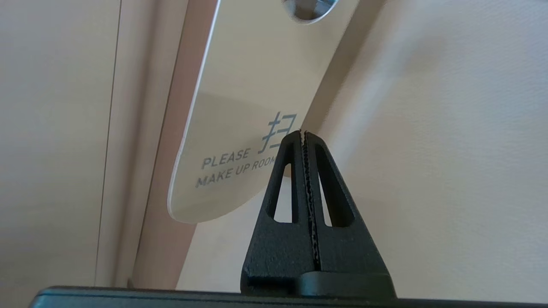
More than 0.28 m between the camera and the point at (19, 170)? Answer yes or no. yes
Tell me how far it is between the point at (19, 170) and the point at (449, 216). 0.641 m
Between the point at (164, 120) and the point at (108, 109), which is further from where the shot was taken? the point at (164, 120)
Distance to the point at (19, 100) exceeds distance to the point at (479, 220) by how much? 0.298 m
